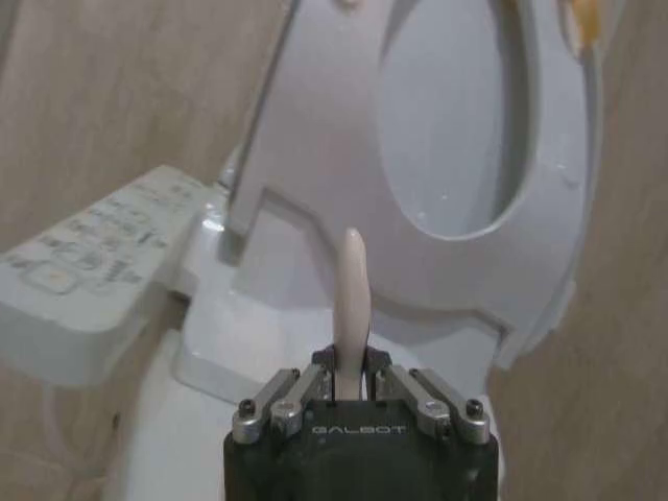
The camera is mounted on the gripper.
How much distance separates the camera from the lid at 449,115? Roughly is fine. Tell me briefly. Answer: 423 millimetres or so.
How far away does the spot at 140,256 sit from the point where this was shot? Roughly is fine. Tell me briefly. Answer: Roughly 246 millimetres from the viewpoint.
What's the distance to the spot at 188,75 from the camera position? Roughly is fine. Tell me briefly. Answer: I'd estimate 592 millimetres.
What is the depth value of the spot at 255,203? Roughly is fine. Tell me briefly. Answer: It's roughly 335 millimetres from the lens.
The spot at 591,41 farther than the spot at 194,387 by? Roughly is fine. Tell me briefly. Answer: I'd say 135 millimetres.
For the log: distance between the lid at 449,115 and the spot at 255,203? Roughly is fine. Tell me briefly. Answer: I get 257 millimetres.
